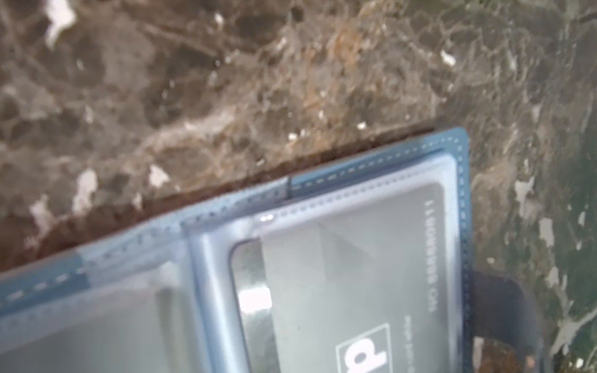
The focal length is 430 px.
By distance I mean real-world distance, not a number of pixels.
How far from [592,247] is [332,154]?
0.15m

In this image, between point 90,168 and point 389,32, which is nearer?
point 90,168

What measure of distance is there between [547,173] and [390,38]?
0.09m

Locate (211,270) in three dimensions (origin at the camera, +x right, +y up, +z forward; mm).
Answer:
(-16, -15, 77)

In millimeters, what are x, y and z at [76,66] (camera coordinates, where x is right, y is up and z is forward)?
(-35, 17, 67)

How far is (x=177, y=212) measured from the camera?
76 millimetres

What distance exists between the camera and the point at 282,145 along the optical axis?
9.1cm

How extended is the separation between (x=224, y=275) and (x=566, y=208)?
0.492ft

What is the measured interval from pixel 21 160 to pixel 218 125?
1.31 inches

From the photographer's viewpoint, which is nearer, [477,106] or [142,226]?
[142,226]

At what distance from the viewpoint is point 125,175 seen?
0.07 meters

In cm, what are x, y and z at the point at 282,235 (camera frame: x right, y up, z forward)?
(-0.3, -0.9, 8.4)

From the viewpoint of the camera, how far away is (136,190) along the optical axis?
0.07 m

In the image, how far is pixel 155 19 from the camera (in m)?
0.07

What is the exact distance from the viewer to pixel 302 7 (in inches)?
3.62

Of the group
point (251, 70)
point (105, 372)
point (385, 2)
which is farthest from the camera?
point (385, 2)

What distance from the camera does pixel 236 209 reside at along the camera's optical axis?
0.08 meters

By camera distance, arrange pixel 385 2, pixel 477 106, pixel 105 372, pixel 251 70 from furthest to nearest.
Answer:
pixel 477 106, pixel 385 2, pixel 251 70, pixel 105 372

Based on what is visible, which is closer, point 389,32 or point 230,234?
point 230,234

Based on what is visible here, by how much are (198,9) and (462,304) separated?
0.09 meters

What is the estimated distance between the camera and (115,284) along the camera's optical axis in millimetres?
67

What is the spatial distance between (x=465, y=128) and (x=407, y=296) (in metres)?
0.05

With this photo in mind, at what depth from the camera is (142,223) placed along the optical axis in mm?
73
